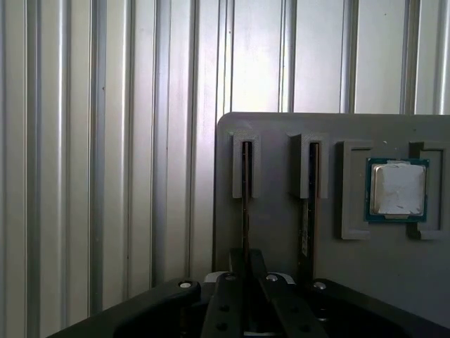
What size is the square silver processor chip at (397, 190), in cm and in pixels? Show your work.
Physical size ≈ 3.3 cm
Opposite edges: (396, 218), (399, 161)
Size in the image = √((399 - 396)² + (218 - 161)²) = 57 px
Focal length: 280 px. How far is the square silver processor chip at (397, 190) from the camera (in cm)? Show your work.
Distance = focal length · physical size / size in the image = 280 · 3.3 / 57 = 16.2 cm
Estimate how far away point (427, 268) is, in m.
0.17
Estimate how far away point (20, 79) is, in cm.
17.1
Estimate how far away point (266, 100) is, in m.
0.17
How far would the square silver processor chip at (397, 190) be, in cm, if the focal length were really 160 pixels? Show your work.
Distance = focal length · physical size / size in the image = 160 · 3.3 / 57 = 9.3 cm
